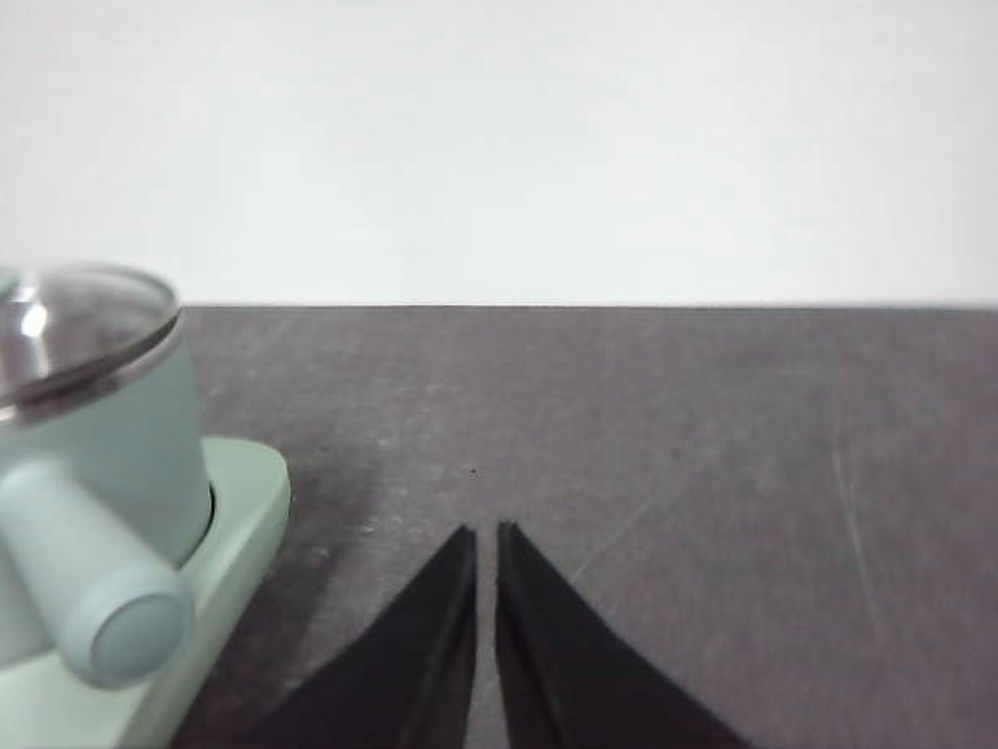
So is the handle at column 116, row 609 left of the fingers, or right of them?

left

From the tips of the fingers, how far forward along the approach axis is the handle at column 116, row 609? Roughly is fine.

approximately 4 centimeters

